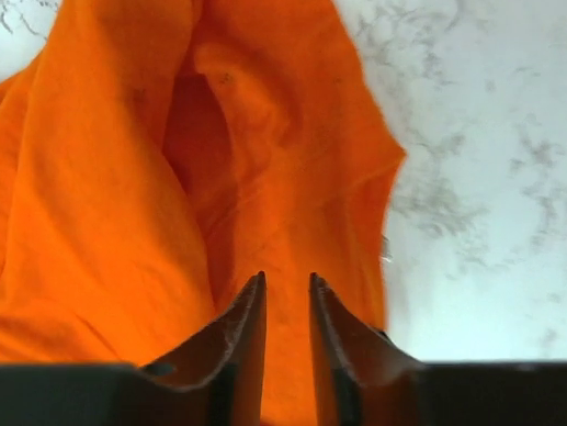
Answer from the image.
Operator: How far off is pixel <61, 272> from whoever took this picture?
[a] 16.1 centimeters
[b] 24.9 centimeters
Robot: [a] 16.1 centimeters
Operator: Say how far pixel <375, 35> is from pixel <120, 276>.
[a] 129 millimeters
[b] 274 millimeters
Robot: [a] 129 millimeters
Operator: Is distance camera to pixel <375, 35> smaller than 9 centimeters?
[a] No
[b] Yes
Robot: [a] No
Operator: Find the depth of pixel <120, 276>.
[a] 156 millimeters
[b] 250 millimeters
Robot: [a] 156 millimeters
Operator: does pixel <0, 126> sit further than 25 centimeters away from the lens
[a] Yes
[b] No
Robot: [b] No
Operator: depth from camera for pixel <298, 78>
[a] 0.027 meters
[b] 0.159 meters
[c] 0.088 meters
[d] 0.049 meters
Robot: [b] 0.159 meters
